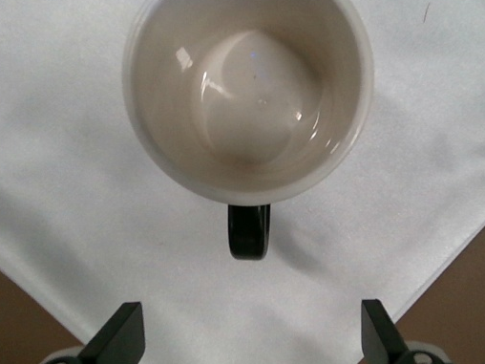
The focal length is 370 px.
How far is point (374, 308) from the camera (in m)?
0.140
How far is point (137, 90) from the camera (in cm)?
16.1
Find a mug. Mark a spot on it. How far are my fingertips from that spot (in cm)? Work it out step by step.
Where the fingertips would meet: at (253, 305), depth ≈ 16.4 cm
Mug: at (249, 63), depth ≈ 21.9 cm
Forward = object depth - fingertip depth = 21.9 - 16.4 = 5.5 cm
Right of the fingertips ≈ -0.6 cm
Down from the fingertips ≈ -12.3 cm
Total distance = √(forward² + right² + down²) = √(5.5² + (-0.6)² + (-12.3)²) = 13.5 cm
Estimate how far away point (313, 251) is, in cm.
22.2
